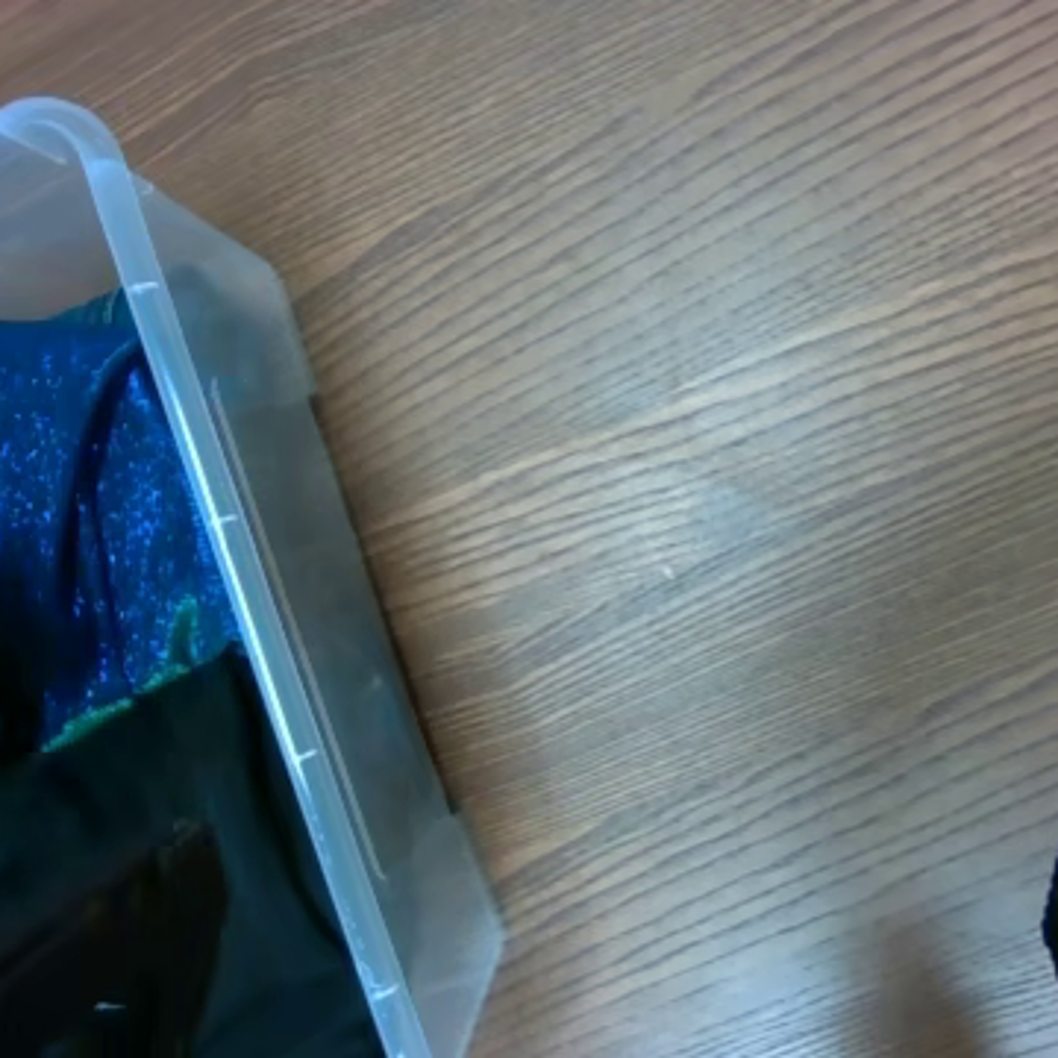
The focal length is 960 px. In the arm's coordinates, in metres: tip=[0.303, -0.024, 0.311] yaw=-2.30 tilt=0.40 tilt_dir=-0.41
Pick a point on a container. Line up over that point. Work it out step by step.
Container: pixel (7, 221)
Going straight down, the gripper lands at: (737, 567)
Error right in the image ≈ -0.272 m
Error up in the image ≈ 0.134 m
Image right, in the arm's axes = (cos(yaw), sin(yaw)) = (cos(-2.30), sin(-2.30)) = (-0.666, -0.746)
Image up, in the arm's axes = (-sin(yaw), cos(yaw)) = (0.746, -0.666)
Move = error right × image right + error up × image up = -0.272 × (-0.666, -0.746) + 0.134 × (0.746, -0.666) = (0.281, 0.114) m
Goal = tip + move = (0.303, -0.024) + (0.281, 0.114) = (0.584, 0.090) m
Distance to move = √(0.281² + 0.114²) = 0.303 m
Lined up before the move (within 0.02 m)? 0.303 ≥ 0.02, so no
